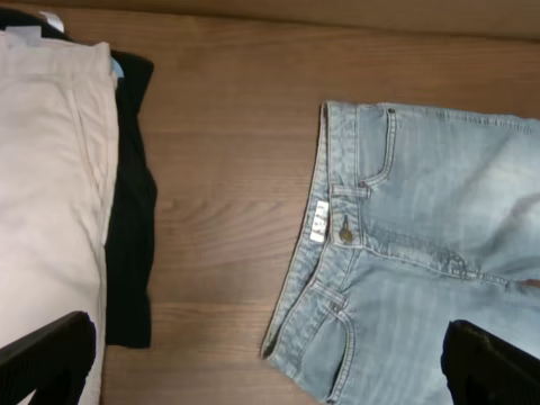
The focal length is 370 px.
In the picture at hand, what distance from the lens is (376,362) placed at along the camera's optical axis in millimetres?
449

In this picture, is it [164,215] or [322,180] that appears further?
[322,180]

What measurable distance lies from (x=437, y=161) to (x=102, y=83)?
440 millimetres

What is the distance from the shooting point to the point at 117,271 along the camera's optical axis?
0.418 m

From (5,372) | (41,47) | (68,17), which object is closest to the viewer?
(5,372)

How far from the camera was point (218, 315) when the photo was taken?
0.436 m

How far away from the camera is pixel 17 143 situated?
15.22 inches

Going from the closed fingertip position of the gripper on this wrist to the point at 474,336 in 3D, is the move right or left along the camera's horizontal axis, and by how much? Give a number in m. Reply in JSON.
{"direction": "right", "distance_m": 0.047}

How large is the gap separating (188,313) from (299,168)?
22.7 centimetres

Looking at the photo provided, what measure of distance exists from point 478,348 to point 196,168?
414 mm

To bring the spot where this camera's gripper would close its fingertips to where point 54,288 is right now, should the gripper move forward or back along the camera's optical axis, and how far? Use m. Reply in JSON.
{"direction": "forward", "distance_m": 0.278}

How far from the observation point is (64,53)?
422 millimetres

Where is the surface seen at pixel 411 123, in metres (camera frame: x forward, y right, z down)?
(0.508, 0.197, -0.111)

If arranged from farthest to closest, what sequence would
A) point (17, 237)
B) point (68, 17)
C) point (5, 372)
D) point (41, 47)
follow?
point (68, 17) → point (41, 47) → point (17, 237) → point (5, 372)

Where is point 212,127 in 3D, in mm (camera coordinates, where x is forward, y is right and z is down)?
(473, -75, -97)

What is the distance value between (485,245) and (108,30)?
58.0 centimetres

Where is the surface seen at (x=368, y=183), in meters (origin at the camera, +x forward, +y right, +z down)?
(0.485, 0.131, -0.025)

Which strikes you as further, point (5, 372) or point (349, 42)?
point (349, 42)

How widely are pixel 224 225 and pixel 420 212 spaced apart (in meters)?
0.261

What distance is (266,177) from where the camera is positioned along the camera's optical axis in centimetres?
47.1

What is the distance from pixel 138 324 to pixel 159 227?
0.371 ft

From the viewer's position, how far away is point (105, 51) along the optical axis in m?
0.431

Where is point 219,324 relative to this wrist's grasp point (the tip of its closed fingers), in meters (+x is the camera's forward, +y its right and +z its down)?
(0.339, -0.059, 0.111)

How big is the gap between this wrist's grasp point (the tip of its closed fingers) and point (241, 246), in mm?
360

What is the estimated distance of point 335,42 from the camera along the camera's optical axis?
0.516m

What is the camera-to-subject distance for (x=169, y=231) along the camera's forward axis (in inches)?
17.52

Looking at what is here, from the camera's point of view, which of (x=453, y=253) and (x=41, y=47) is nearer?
(x=41, y=47)
